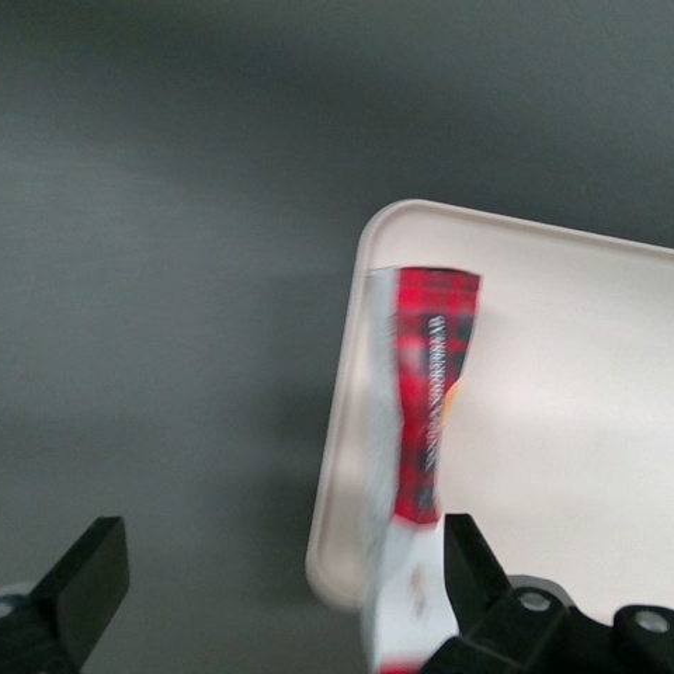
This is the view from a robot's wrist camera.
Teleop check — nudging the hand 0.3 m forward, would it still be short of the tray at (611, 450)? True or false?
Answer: false
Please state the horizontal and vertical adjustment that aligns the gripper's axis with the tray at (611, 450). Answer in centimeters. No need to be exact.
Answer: 21 cm right; 6 cm down
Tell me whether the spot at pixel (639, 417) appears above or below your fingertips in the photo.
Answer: above
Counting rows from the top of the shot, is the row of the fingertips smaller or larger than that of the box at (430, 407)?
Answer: larger
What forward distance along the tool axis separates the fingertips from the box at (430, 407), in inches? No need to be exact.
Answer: approx. 3 in
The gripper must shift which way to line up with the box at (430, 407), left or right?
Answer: right
